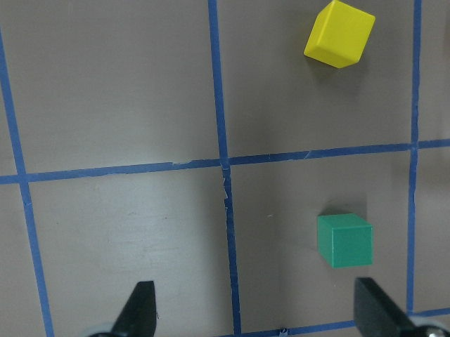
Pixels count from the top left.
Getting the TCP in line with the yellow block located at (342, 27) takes 10.5 cm to the right and 18.3 cm up.
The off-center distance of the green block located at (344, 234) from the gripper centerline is 12.0 cm to the right.
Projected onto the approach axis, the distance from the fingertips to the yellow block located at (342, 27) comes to 19.7 cm.
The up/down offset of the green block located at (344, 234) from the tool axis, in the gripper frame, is 4.0 cm down.
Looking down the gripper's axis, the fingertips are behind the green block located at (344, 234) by 20.7 cm.
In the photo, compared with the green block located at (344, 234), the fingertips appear lower.
